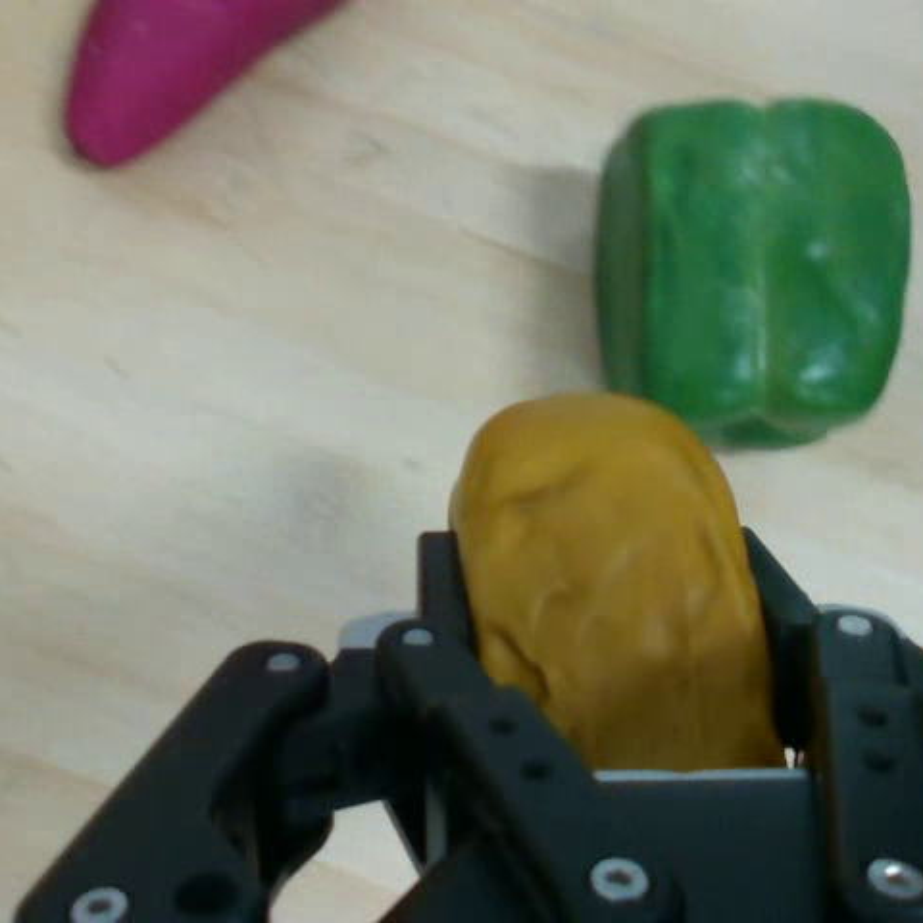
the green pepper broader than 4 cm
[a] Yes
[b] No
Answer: [a] Yes
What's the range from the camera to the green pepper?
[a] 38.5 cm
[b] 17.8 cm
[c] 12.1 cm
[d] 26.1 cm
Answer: [d] 26.1 cm
